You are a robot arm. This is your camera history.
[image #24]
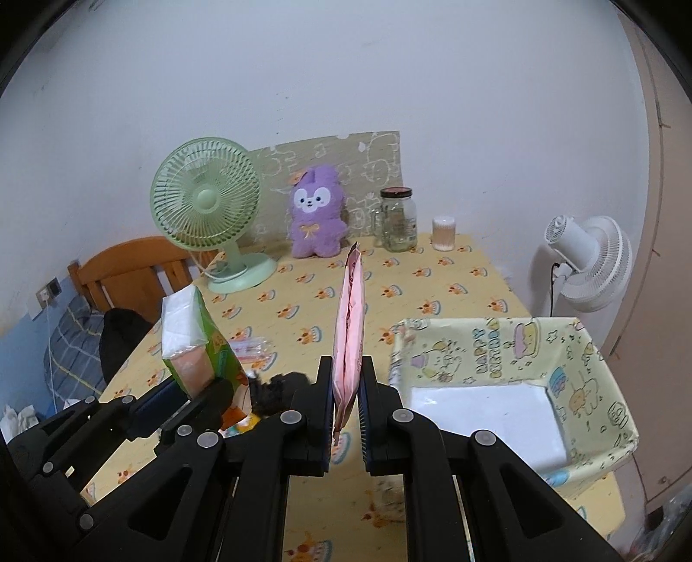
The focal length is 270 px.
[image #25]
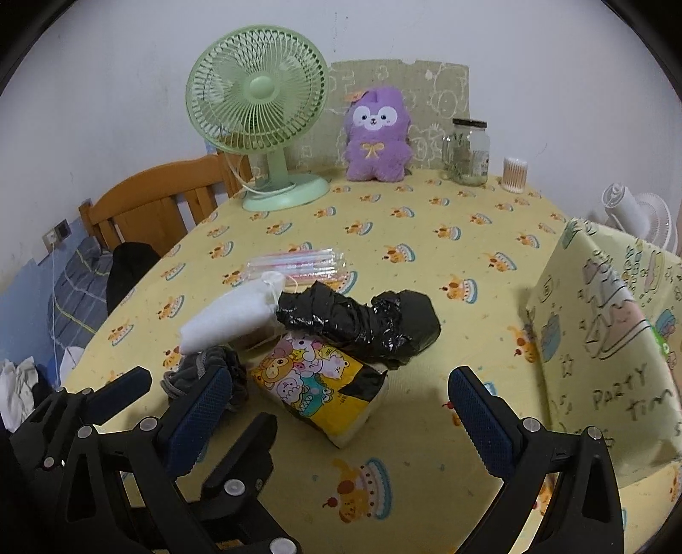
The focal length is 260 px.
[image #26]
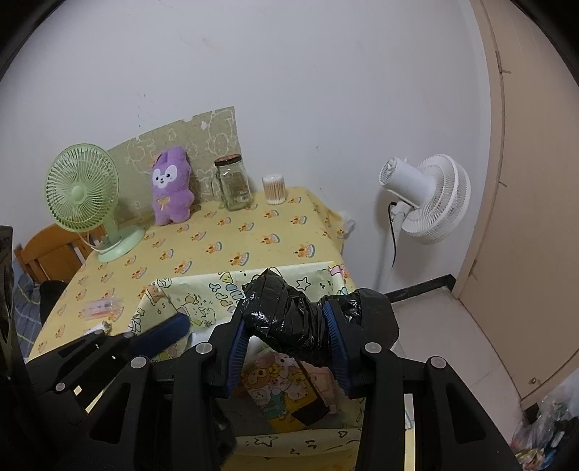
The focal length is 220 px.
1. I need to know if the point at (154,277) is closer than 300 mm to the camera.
No
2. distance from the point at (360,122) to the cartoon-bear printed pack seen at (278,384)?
707 mm
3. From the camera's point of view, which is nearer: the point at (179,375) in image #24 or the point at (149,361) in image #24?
The point at (179,375) in image #24
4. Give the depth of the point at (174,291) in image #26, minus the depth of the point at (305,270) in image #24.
-362 mm
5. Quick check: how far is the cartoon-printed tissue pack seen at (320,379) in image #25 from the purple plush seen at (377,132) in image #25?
476 mm
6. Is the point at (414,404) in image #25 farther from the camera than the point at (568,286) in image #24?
No
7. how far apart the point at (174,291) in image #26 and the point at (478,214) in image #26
1245 mm
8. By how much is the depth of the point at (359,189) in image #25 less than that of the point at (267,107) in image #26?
75 mm
